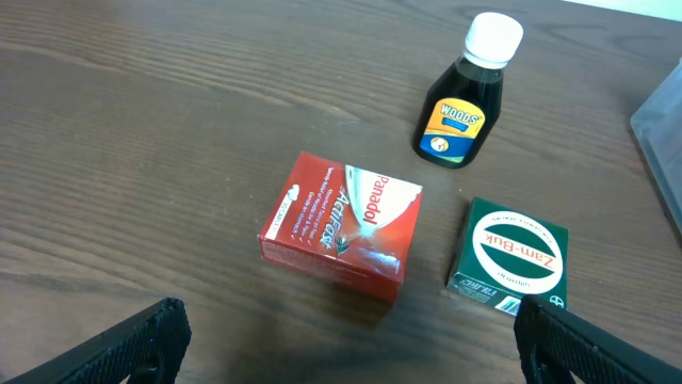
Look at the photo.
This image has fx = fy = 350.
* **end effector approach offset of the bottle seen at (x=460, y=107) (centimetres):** 16.7
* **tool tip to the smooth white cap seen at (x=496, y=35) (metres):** 0.189
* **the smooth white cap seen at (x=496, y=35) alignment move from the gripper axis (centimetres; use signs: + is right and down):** (9.0, -6.6)
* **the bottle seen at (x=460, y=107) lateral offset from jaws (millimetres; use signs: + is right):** 80
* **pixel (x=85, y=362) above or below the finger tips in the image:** below
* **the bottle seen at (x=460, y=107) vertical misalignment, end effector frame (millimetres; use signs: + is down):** -21
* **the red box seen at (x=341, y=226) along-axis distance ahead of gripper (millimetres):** 105
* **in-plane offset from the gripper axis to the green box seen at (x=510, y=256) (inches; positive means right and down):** (4.0, 2.2)
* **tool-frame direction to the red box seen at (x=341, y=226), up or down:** down
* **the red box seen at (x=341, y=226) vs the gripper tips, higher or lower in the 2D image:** higher
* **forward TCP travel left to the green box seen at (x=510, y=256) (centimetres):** 10.1
